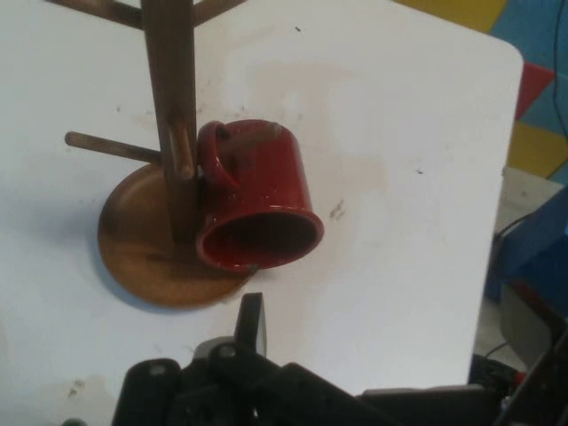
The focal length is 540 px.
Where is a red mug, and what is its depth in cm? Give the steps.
Position in the image: (263, 225)
Endpoints: (260, 120), (260, 268)
Apparent span = 268 − 120 = 148 px
Physical span ≈ 12.7 cm
Distance from the camera = focal length × physical span ÷ apparent span = 540 × 12.7 ÷ 148 = 46.3 cm
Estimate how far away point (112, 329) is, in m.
0.451
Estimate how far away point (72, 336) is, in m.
0.444
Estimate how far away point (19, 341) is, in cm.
43.7
